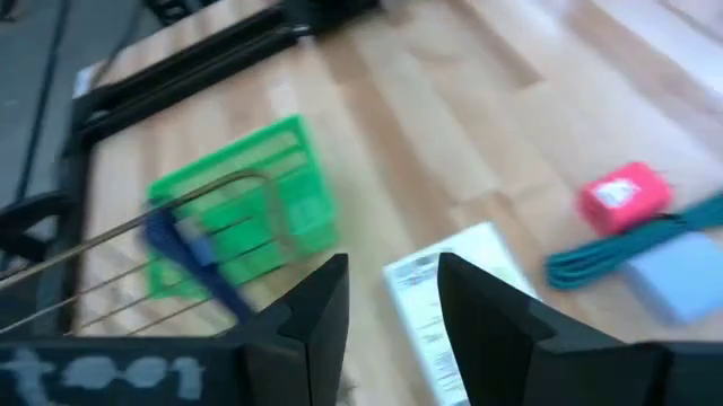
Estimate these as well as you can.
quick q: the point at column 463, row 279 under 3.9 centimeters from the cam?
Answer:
No.
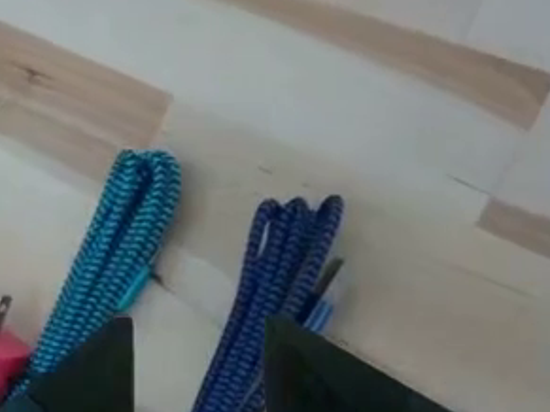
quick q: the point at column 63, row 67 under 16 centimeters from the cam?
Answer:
No.
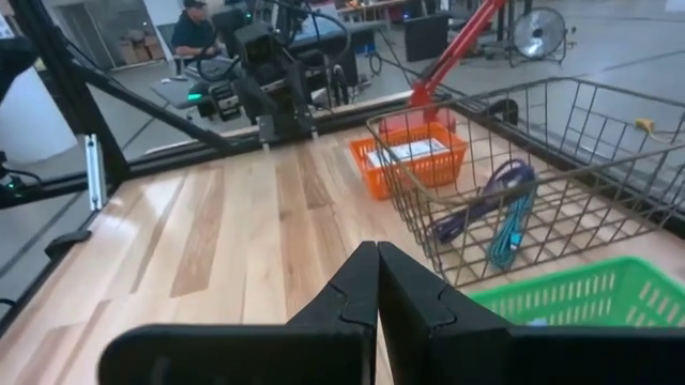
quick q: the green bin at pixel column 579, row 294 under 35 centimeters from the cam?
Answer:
Yes.
